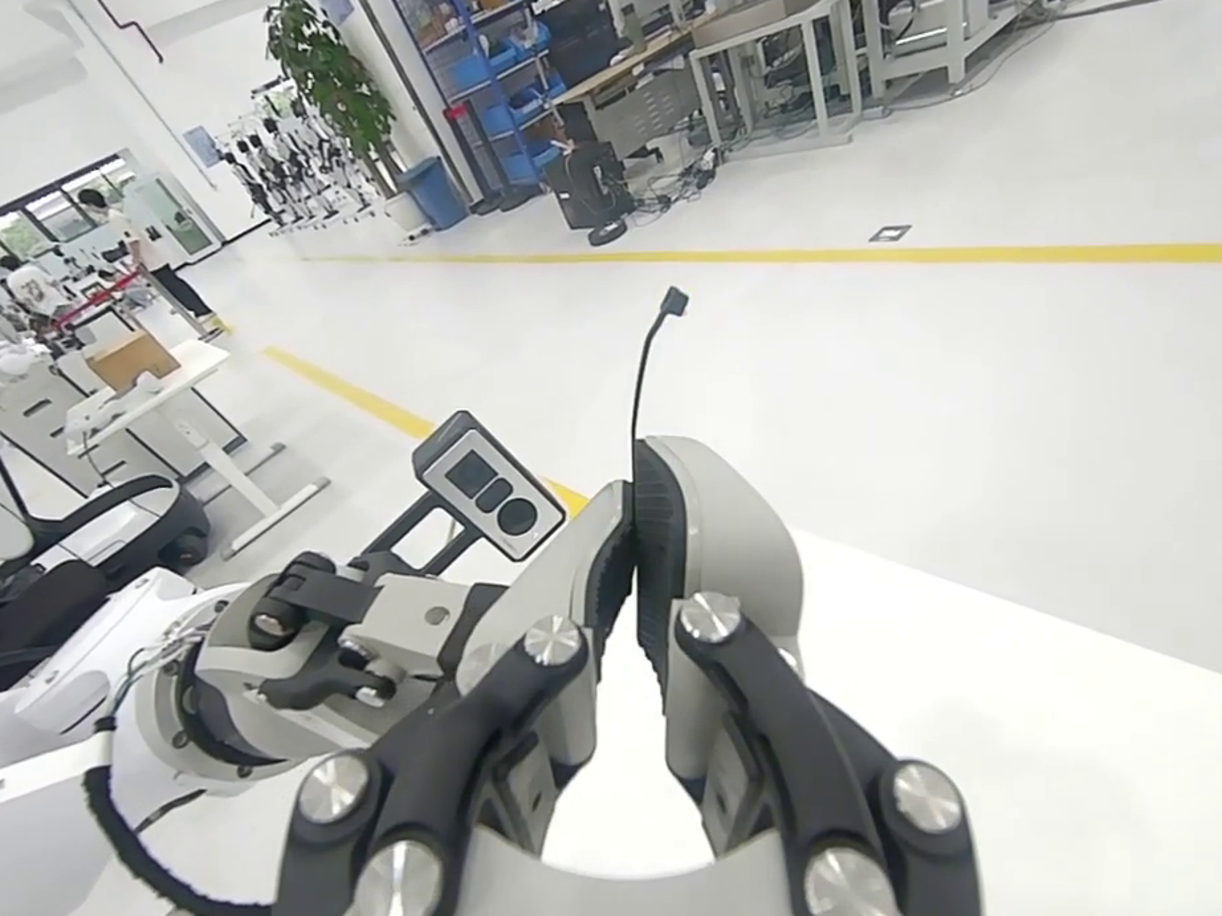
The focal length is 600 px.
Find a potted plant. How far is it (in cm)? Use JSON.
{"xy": [305, 41], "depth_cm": 450.7}
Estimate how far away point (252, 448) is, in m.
3.200
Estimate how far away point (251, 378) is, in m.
4.149
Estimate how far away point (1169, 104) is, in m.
2.223
